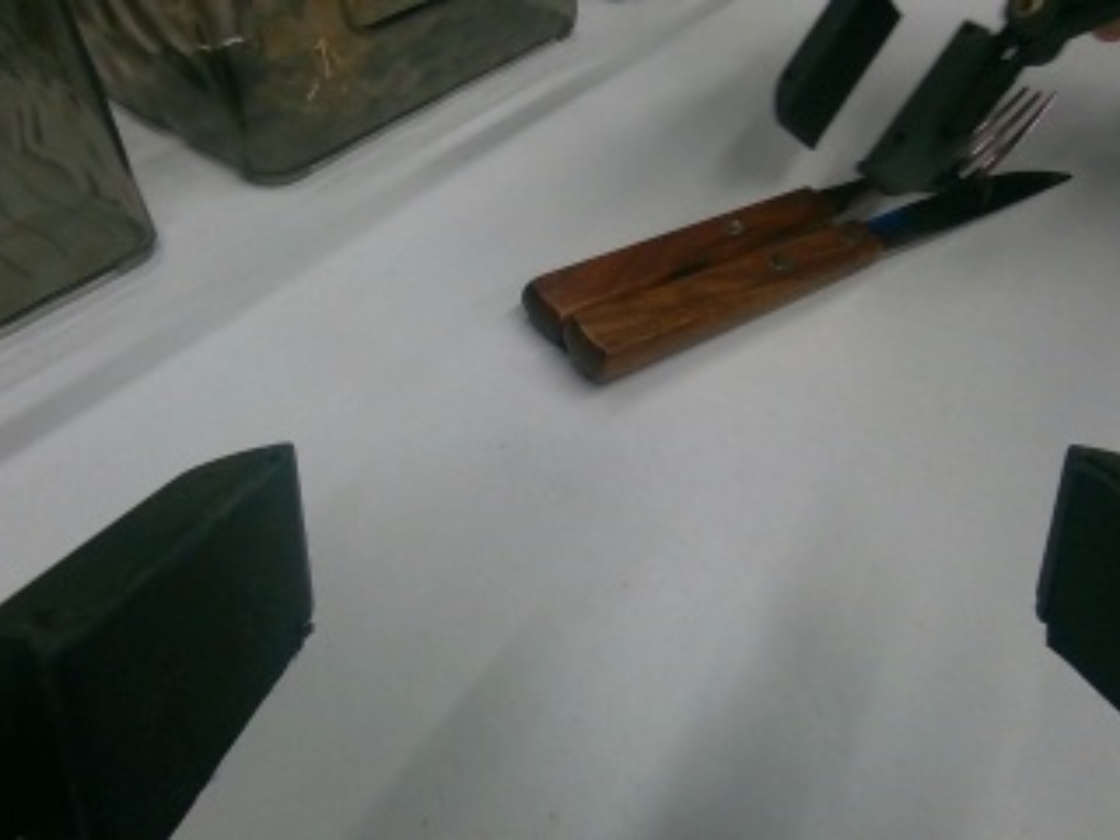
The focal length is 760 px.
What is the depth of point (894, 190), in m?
0.197
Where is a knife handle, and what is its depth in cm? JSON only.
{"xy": [635, 327], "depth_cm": 17.9}
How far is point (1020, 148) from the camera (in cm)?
28.1
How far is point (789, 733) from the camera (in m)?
0.132
